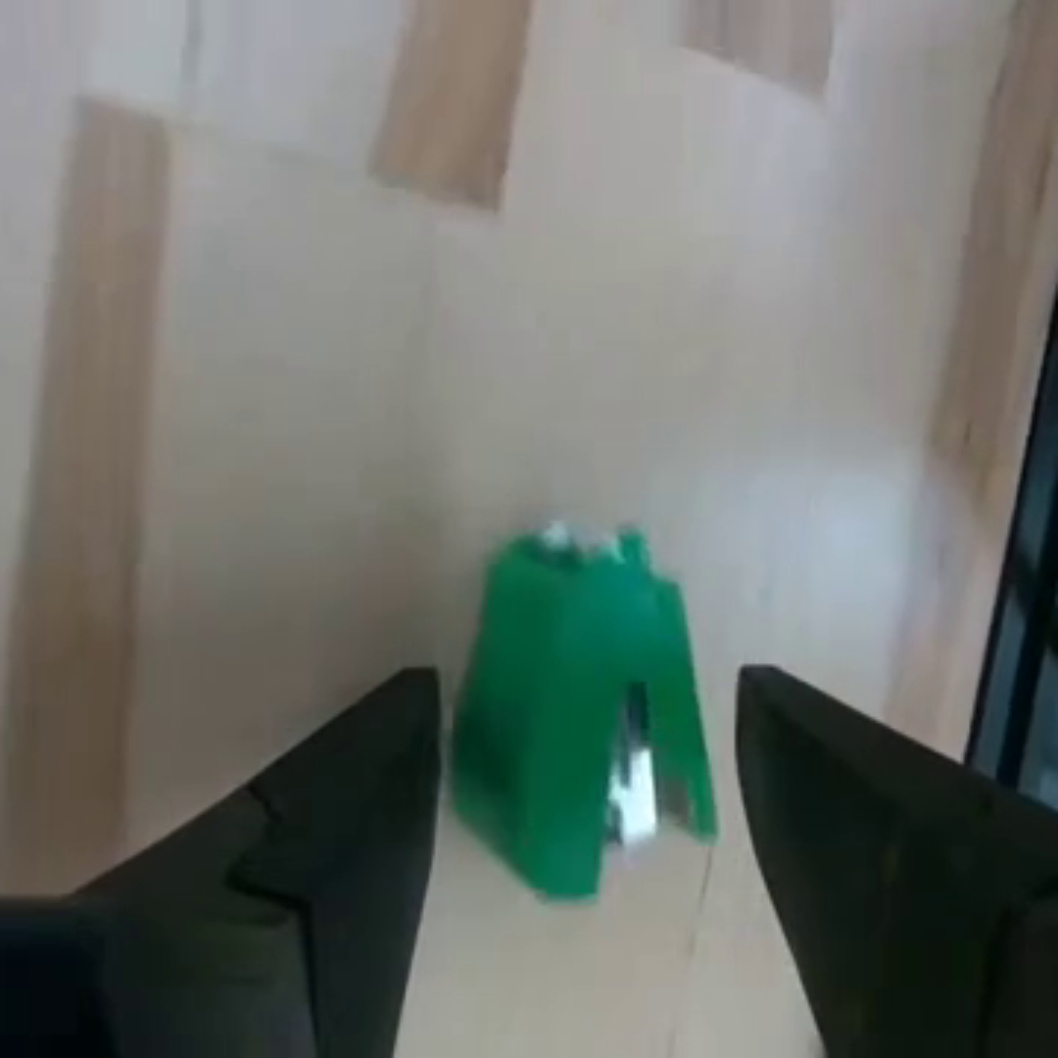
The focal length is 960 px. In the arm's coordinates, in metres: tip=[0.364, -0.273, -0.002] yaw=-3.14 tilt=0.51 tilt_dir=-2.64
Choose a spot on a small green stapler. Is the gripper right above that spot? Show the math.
Small green stapler: at (571, 706)
Where the gripper would land: (593, 704)
Offset right in the picture ~ -0.005 m
Offset up in the picture ~ 0.001 m
Picture right, in the arm's axes = (cos(yaw), sin(yaw)) = (cos(-3.14), sin(-3.14)) = (-1.000, -0.002)
Picture up, in the arm's axes = (-sin(yaw), cos(yaw)) = (0.002, -1.000)
Move = offset right * picture right + offset up * picture up = -0.005 * (-1.000, -0.002) + 0.001 * (0.002, -1.000) = (0.005, -0.001) m
Goal = tip + move = (0.364, -0.273) + (0.005, -0.001) = (0.369, -0.274) m
Distance to move = sqrt(0.005**2 + (-0.001)**2) = 0.005 m
Lined up (within 0.02 m)? 0.005 < 0.02, so yes
